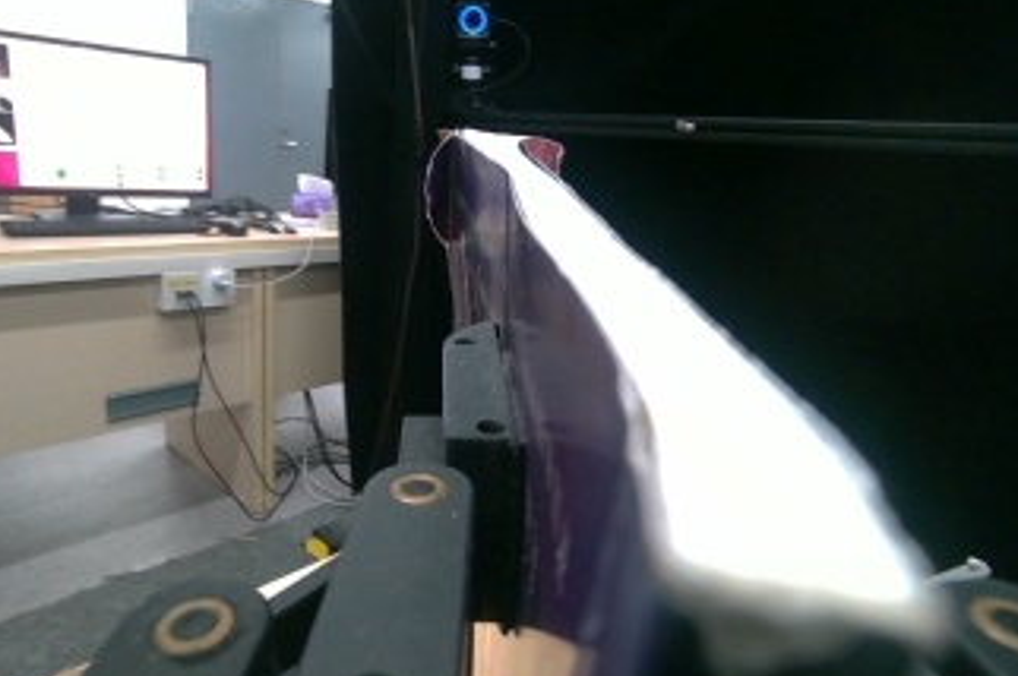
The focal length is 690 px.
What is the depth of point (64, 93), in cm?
159.9
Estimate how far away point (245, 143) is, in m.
4.997
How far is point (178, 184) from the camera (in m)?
1.832
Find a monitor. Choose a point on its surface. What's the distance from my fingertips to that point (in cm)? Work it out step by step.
Where the fingertips would meet: pixel (512, 386), depth ≈ 11.4 cm
Monitor: pixel (74, 118), depth ≈ 162.5 cm
Forward = object depth - fingertip depth = 162.5 - 11.4 = 151.1 cm
Right of the fingertips ≈ -91.6 cm
Down from the fingertips ≈ -54.0 cm
Total distance = √(forward² + right² + down²) = √(151.1² + (-91.6)² + (-54.0)²) = 184.8 cm
